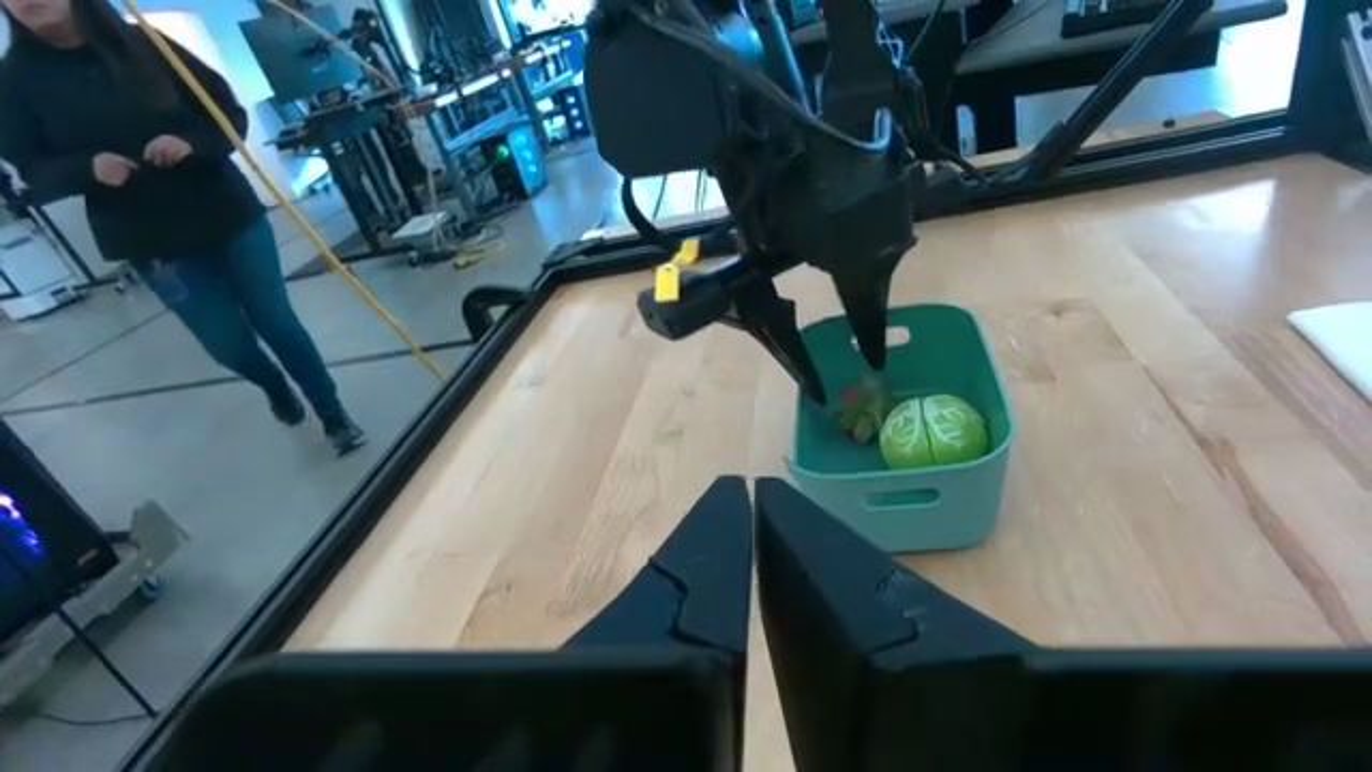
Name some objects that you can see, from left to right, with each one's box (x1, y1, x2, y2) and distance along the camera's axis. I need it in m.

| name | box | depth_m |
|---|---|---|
| black computer tower | [0, 420, 118, 648] | 1.742 |
| black computer monitor | [240, 9, 362, 103] | 3.628 |
| black computer tower | [480, 124, 547, 202] | 4.603 |
| green plastic bin | [789, 305, 1014, 553] | 0.413 |

